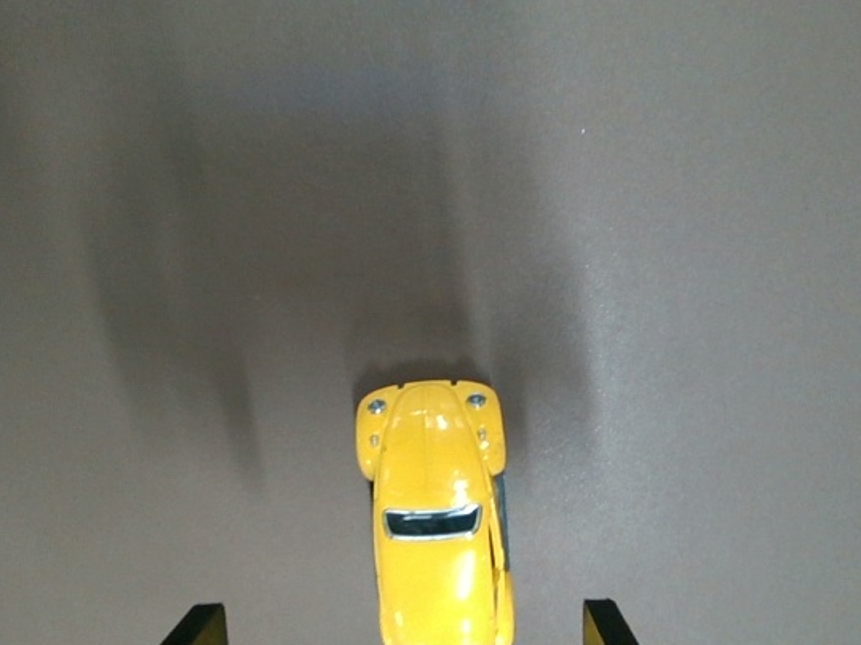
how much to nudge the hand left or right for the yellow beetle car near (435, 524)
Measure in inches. Estimate: 0.3 inches to the right.
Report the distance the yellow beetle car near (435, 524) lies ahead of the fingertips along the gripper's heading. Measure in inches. 0.4 inches from the fingertips.
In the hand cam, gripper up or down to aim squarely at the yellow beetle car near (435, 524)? Looks like up.
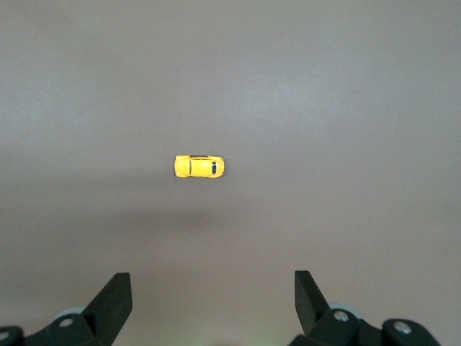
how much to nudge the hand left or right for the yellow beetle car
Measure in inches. Estimate: 2.0 inches to the left.
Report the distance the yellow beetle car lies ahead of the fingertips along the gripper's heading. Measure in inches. 16.2 inches from the fingertips.
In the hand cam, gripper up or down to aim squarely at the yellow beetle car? Looks like up.
